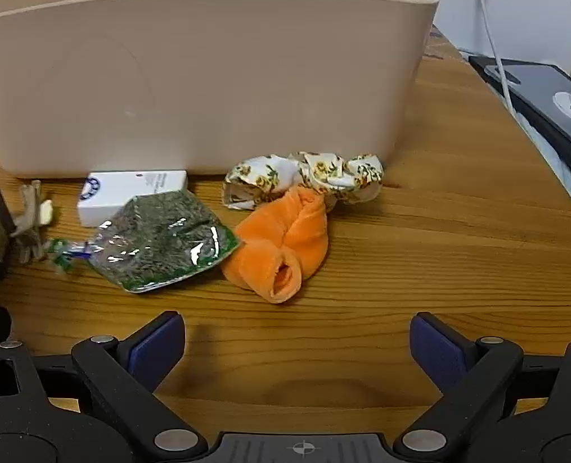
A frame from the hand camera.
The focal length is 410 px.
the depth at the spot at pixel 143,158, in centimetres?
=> Roughly 22.8 centimetres.
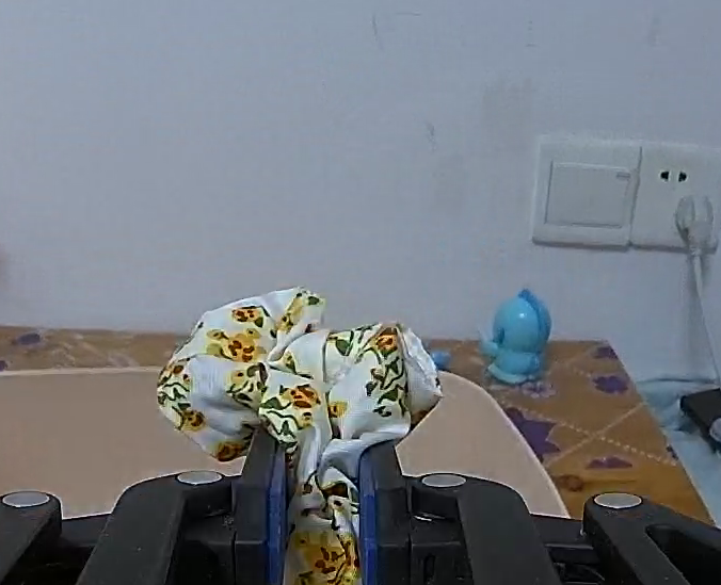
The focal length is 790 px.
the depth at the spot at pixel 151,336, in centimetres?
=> Roughly 66.7 centimetres.
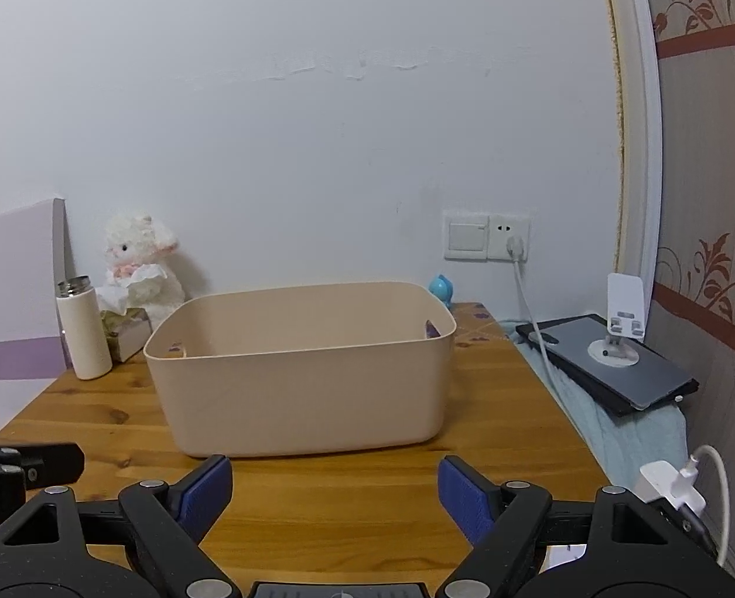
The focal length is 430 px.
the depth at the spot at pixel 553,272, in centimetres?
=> Roughly 84.7 centimetres.
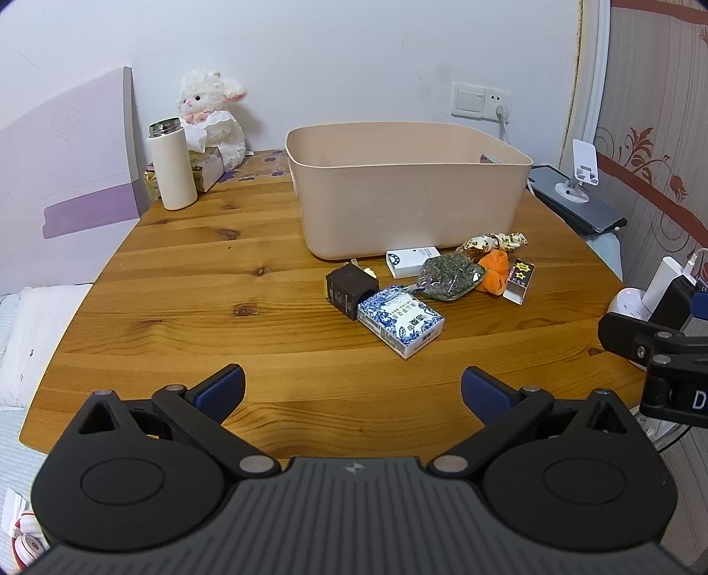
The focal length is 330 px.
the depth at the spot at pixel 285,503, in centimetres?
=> Roughly 4.8 centimetres.
